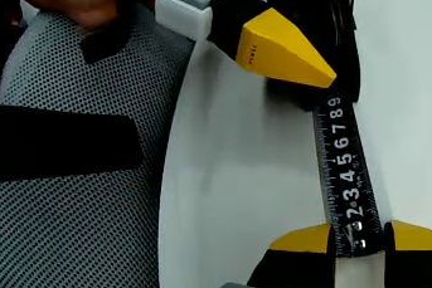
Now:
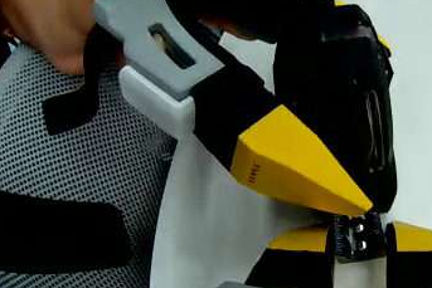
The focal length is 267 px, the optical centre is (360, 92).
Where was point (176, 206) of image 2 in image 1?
[186, 125]
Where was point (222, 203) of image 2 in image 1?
[225, 113]
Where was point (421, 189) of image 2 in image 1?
[389, 85]
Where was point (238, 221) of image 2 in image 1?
[239, 125]
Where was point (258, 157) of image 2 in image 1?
[256, 38]
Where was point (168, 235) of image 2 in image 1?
[178, 151]
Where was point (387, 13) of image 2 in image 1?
out of view
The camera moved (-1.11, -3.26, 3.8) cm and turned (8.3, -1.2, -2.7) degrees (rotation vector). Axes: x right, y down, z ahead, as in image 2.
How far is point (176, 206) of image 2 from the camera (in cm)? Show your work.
Match in image 1: (186, 125)
Lens distortion: too large to triangulate
Depth by eye ≈ 14.0 cm
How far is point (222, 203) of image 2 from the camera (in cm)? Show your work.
Match in image 1: (225, 113)
Lens distortion: too large to triangulate
Depth by eye ≈ 14.2 cm
